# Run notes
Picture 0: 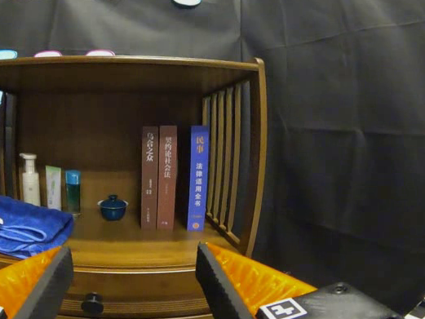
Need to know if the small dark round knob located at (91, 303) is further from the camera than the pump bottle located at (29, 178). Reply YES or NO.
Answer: NO.
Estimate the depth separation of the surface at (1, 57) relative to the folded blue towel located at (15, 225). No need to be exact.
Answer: 43 cm.
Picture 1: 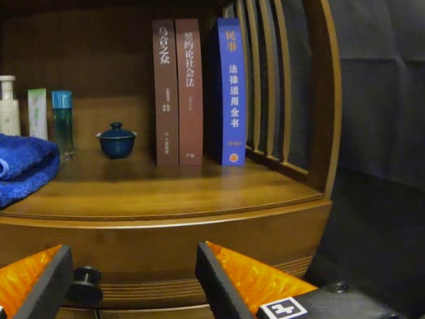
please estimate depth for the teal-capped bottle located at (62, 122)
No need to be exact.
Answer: 41 cm.
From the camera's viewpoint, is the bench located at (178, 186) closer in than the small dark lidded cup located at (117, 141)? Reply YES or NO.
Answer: YES.
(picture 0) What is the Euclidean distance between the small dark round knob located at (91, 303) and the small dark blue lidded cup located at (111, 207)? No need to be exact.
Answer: 29 cm.
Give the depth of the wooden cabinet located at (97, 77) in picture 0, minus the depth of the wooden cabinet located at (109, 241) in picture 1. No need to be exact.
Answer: 24 cm.
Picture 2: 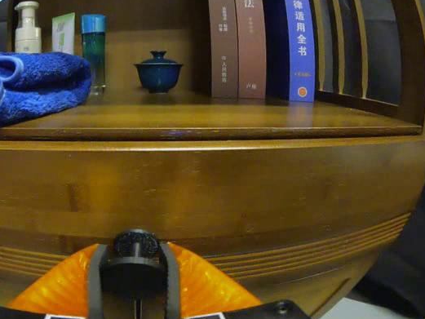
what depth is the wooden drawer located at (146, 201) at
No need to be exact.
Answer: 14 cm.
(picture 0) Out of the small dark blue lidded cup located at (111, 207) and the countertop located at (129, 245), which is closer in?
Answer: The countertop.
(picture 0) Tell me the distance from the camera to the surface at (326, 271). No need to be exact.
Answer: 84 cm.
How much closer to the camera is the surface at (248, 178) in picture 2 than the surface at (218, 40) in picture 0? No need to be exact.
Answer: 102 cm.
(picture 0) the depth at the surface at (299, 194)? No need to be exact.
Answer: 99 cm.
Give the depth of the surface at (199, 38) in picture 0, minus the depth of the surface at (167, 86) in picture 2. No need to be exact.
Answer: 77 cm.
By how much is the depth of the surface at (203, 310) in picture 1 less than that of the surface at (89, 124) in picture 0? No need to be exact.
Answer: 38 cm.
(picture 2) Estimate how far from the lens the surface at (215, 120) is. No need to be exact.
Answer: 18 cm.
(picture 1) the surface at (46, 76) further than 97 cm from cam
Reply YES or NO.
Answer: NO.
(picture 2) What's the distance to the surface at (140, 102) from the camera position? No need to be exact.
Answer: 27 cm.
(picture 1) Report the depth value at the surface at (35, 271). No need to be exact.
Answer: 10 cm.
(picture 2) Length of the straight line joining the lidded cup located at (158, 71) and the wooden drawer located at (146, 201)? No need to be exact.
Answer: 26 cm.
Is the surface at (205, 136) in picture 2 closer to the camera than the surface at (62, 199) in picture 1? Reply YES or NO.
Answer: YES.
